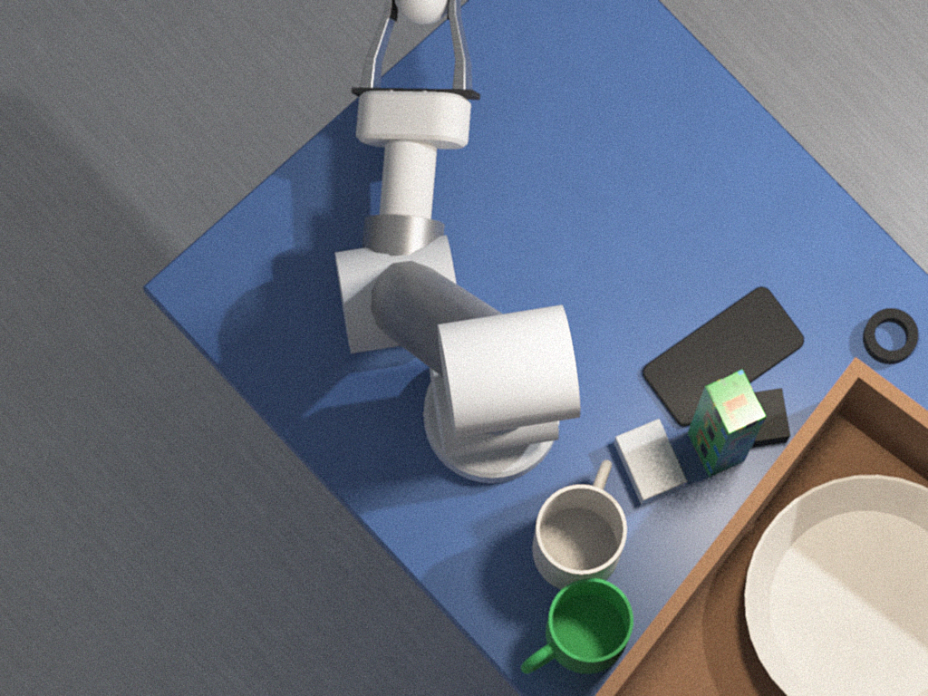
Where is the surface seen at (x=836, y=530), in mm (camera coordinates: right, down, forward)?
(352, 173, 3368)

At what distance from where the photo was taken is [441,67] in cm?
347.0

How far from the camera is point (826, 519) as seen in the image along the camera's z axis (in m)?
3.370

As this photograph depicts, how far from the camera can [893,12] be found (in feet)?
13.945

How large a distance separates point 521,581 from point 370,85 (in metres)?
0.492

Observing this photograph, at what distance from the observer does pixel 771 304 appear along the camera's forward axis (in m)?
3.414

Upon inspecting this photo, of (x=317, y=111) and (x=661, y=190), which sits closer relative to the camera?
(x=661, y=190)

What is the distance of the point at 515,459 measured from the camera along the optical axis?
335.0 centimetres

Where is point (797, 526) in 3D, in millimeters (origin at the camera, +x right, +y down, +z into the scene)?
(315, 169, 3355)

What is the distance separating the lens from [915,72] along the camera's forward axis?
4.234 m

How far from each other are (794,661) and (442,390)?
425 millimetres

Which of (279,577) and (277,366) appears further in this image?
(279,577)

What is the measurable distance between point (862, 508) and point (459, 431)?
1.796 ft

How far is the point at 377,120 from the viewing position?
11.027ft

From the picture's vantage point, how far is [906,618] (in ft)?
10.992

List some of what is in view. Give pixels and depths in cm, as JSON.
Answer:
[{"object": "mug", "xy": [579, 533], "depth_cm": 336.7}]

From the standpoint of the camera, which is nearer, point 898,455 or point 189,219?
point 898,455

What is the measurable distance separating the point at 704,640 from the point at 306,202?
569 millimetres
